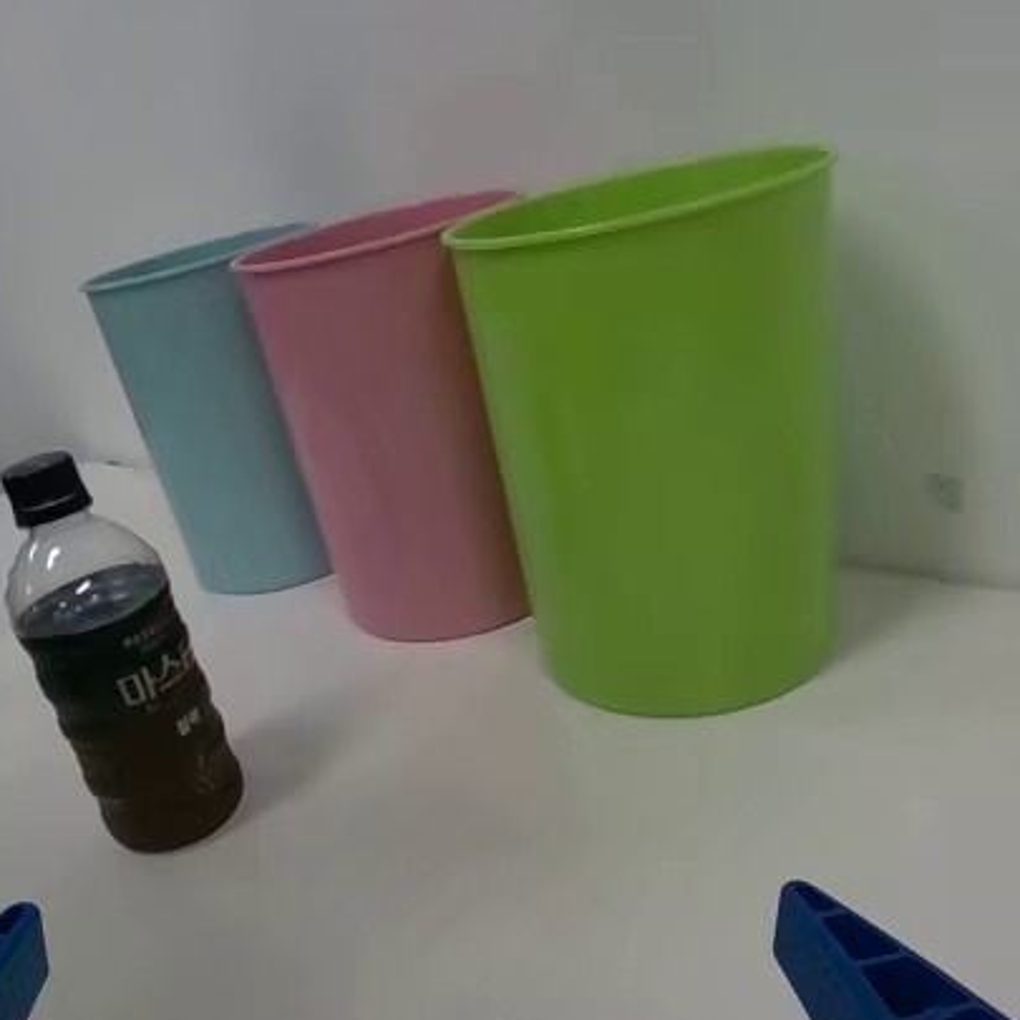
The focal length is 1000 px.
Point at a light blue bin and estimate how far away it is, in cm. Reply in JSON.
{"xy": [212, 414], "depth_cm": 63.3}
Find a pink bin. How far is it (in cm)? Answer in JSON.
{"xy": [396, 419], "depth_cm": 51.4}
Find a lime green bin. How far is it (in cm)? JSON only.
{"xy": [668, 434], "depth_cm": 39.6}
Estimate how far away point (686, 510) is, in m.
0.411
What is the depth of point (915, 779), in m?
0.391
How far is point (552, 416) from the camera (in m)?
0.412
